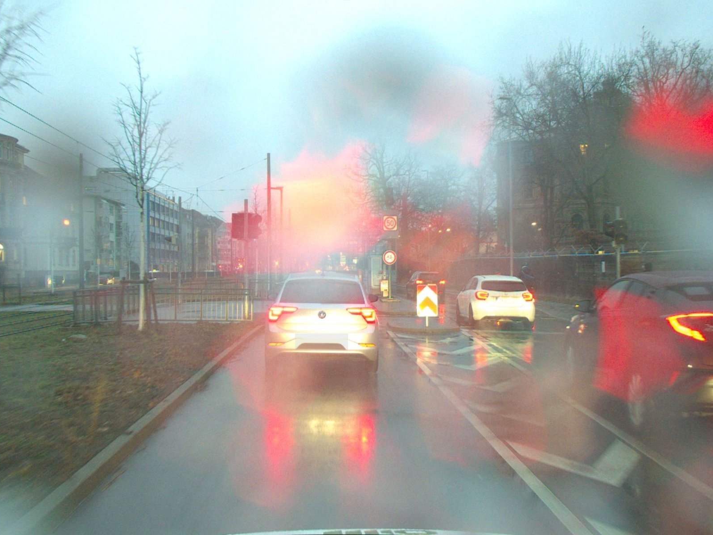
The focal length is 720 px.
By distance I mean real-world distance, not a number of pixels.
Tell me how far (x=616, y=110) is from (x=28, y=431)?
4509 centimetres

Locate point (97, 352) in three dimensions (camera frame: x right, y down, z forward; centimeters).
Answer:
(-451, 142, 1247)

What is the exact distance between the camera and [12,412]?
7306 millimetres

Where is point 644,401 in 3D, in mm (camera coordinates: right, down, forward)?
(2745, 1218, 6922)

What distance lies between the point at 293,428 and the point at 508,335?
9.62m

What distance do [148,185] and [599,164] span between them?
40.5m

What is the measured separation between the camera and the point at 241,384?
31.4 feet

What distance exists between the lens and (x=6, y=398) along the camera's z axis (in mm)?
8022

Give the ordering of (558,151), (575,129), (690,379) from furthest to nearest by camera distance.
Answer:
(558,151) → (575,129) → (690,379)

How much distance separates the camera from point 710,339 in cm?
619

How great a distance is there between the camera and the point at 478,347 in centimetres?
1824

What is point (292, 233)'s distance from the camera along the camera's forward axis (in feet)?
32.4

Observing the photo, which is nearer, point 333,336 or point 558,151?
point 333,336

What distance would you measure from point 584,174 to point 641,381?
1772 inches

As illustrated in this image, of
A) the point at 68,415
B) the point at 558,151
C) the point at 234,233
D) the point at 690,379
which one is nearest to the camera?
the point at 690,379

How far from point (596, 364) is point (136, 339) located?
10087 millimetres

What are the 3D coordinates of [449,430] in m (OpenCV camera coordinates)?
(2.31, 3.86, 18.00)

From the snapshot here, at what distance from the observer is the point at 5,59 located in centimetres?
784

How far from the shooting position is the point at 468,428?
17928 mm

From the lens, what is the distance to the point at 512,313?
1954 centimetres

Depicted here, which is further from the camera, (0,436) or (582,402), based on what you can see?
(582,402)

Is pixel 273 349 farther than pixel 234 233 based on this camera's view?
No

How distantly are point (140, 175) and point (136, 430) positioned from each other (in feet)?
36.6
